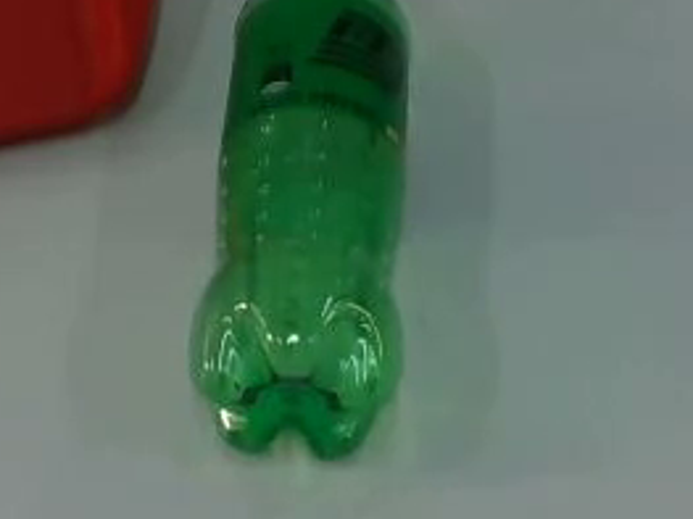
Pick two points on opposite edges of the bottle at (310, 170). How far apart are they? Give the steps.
Actual span ≈ 5.7 cm
Edges: (219, 168), (401, 173)
Span in pixels = √((401 − 219)² + (173 − 168)²) = 182 px
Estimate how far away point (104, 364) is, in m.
0.51
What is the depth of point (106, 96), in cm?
57.9
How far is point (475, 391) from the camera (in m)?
0.50
